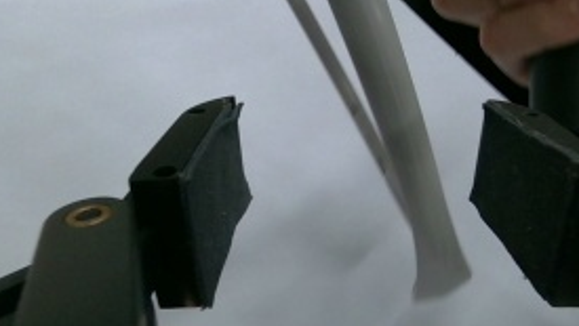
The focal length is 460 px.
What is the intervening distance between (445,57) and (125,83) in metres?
0.34

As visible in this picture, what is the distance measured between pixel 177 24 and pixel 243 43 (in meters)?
0.05

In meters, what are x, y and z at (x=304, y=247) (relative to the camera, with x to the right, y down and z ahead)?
(0.009, 0.051, 0.277)

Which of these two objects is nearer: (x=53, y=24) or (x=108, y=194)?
(x=108, y=194)

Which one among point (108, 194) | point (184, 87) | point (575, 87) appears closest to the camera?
point (575, 87)

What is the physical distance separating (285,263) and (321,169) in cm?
8.2

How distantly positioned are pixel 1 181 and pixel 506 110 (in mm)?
232

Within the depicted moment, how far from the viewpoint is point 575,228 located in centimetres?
7.9

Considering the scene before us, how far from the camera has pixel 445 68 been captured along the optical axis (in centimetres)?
47.4

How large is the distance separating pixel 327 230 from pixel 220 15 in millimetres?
205

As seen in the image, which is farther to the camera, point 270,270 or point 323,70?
point 323,70

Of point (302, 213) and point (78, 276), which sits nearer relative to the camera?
point (78, 276)

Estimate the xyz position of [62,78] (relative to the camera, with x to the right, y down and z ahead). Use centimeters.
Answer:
(-13.4, -5.0, 28.6)

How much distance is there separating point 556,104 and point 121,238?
0.485 feet

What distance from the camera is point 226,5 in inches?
15.59

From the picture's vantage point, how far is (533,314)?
311mm

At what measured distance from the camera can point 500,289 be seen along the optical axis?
0.31 meters

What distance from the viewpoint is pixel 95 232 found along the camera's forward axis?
76 mm

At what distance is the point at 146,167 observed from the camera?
8.7cm

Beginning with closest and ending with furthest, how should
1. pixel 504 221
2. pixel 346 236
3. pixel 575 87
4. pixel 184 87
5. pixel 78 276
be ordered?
pixel 78 276
pixel 504 221
pixel 575 87
pixel 346 236
pixel 184 87

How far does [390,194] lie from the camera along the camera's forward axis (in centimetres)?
33.3

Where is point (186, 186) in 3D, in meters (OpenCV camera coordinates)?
(-0.018, 0.004, 0.082)

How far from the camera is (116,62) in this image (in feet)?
1.02
